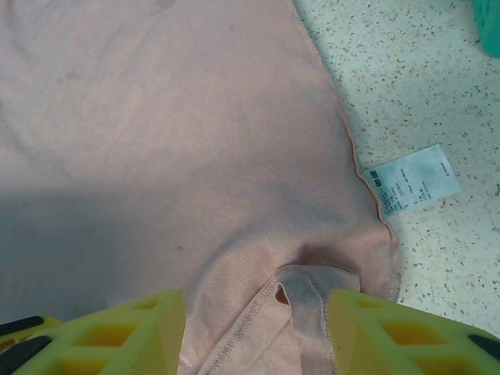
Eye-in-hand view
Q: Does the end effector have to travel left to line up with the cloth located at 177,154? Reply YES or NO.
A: YES
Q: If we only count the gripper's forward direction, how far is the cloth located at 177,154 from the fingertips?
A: About 0.177m
